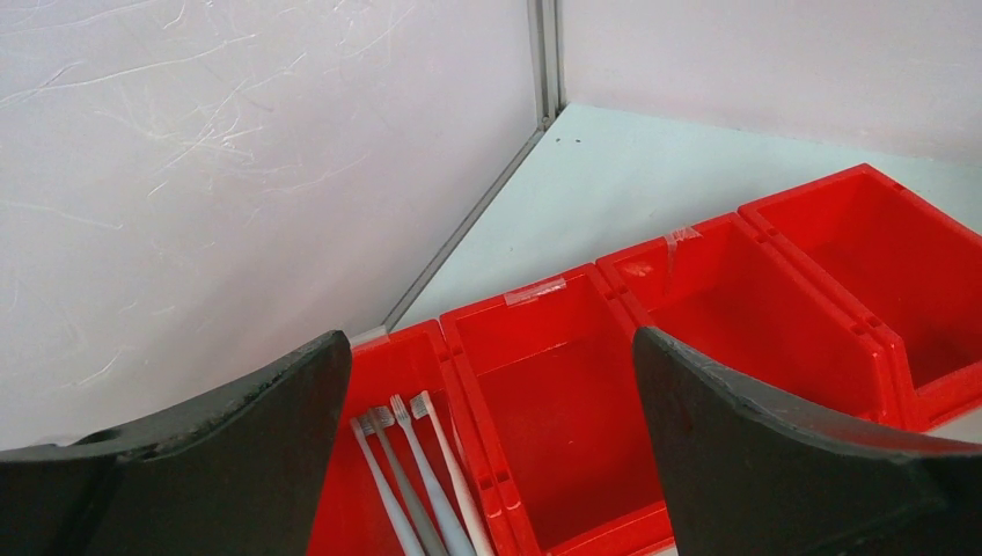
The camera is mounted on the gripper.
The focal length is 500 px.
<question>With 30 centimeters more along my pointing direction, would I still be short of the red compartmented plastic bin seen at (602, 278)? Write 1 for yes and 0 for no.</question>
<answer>0</answer>
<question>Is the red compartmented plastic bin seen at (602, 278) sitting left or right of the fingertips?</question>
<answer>Right</answer>
